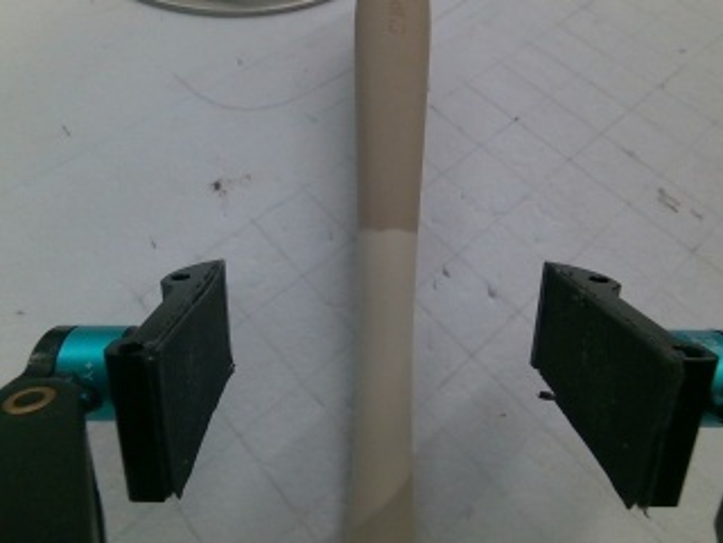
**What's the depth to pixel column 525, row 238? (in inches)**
approximately 6.1 inches

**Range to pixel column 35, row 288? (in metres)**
approximately 0.132 metres

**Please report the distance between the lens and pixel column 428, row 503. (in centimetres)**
approximately 11.5 centimetres

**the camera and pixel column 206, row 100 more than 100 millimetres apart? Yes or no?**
yes

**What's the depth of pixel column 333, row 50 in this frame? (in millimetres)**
approximately 190 millimetres

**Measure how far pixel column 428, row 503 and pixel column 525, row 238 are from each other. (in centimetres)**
approximately 8.3 centimetres

